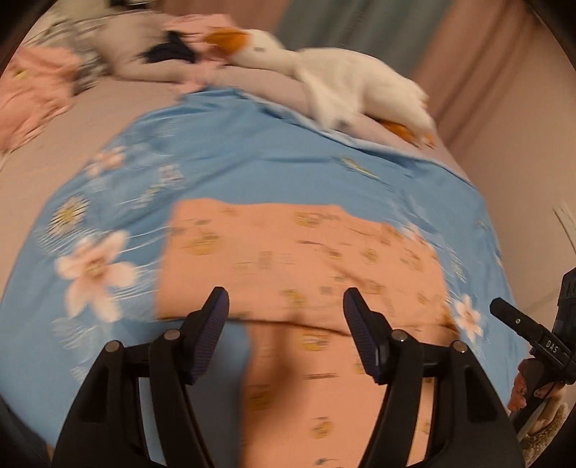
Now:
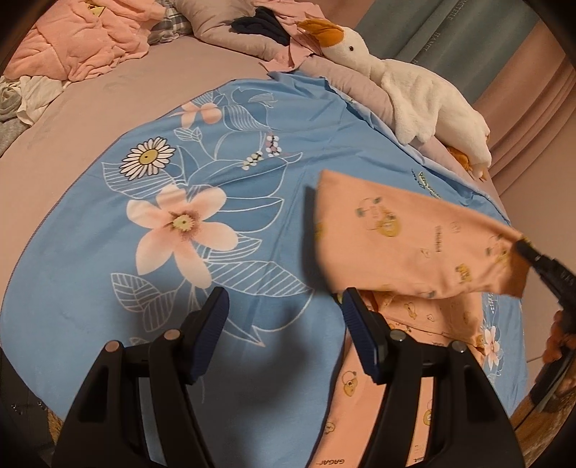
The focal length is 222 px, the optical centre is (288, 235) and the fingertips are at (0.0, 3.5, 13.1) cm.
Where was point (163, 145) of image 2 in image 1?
[81, 200]
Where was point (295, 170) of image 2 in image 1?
[190, 193]
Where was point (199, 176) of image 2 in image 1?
[109, 222]
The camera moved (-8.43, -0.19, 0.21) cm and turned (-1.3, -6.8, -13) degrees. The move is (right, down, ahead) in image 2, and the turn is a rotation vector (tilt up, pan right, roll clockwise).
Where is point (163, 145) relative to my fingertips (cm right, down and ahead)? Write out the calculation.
Same point in image 1: (81, 200)
Lens distortion: too large to triangulate
Estimated depth ≈ 21.0 cm
Right of the camera ≈ -14.3 cm
Down from the camera ≈ -10.4 cm
Offset = (right, down, depth) - fingertips = (-14.3, -10.4, 21.0) - (0.0, 3.5, 13.1) = (-14.3, -13.9, 7.9) cm
Between the fingers? no
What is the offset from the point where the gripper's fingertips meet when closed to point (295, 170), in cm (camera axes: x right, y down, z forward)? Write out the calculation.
Same point in image 1: (190, 193)
Lens distortion: too large to triangulate
Estimated depth ≈ 26.6 cm
Right of the camera ≈ 0.8 cm
Down from the camera ≈ -8.1 cm
Offset = (right, down, depth) - fingertips = (0.8, -8.1, 26.6) - (0.0, 3.5, 13.1) = (0.8, -11.6, 13.5) cm
Between the fingers? no
